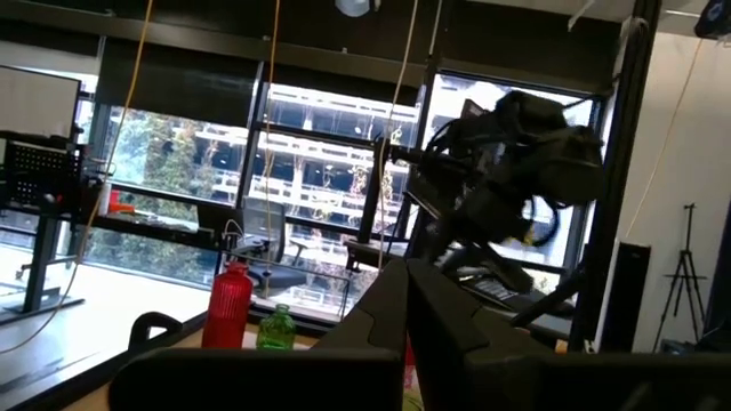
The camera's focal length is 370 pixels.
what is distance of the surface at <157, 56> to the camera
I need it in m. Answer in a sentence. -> The surface at <157, 56> sits about 3.26 m away.
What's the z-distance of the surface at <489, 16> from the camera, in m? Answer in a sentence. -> I'd say 3.18 m.
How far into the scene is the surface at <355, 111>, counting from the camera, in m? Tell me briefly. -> About 3.25 m from the camera.
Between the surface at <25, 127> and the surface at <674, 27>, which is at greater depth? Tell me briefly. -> Probably the surface at <674, 27>.
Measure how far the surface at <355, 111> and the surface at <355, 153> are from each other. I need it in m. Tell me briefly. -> Just about 0.37 m.
